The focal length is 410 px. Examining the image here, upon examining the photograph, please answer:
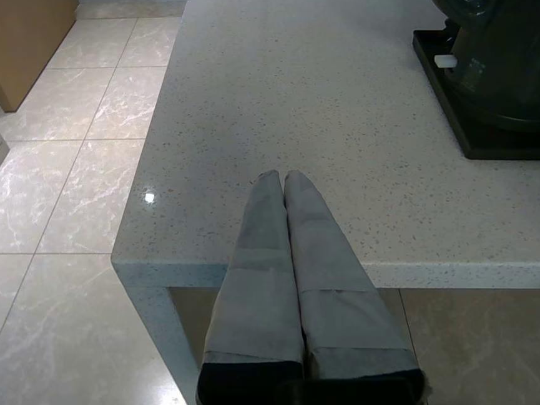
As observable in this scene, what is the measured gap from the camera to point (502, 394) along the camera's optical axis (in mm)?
1027

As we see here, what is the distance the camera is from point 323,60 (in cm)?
54.7

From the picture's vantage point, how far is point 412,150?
432mm

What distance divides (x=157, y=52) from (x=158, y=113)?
2.026 m

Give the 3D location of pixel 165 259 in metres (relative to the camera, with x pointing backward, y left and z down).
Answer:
(-0.335, 0.088, 0.047)

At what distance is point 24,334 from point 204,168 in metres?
1.068

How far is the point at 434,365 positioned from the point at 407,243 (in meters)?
0.872

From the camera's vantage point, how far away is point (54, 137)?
1752 mm

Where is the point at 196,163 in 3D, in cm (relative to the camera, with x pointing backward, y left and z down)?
(-41.1, 7.6, -4.0)

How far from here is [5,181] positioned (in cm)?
155.9

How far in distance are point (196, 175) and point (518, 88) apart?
1.075ft

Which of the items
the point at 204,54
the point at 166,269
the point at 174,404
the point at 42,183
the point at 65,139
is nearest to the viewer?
the point at 166,269

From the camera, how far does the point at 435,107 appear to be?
47.9 cm

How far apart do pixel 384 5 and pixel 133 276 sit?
566 mm

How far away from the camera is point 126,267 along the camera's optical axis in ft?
1.106

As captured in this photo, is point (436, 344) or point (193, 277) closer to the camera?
point (193, 277)

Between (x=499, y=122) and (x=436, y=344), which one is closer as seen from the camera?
(x=499, y=122)

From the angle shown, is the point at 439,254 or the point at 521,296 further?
the point at 521,296

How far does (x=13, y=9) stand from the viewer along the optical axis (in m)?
1.911

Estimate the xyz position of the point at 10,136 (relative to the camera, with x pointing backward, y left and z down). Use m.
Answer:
(-1.756, 1.168, -0.295)

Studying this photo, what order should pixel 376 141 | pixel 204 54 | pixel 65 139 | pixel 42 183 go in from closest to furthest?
pixel 376 141 < pixel 204 54 < pixel 42 183 < pixel 65 139

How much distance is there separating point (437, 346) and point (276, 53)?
2.993 feet

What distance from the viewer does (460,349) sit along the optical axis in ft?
3.608
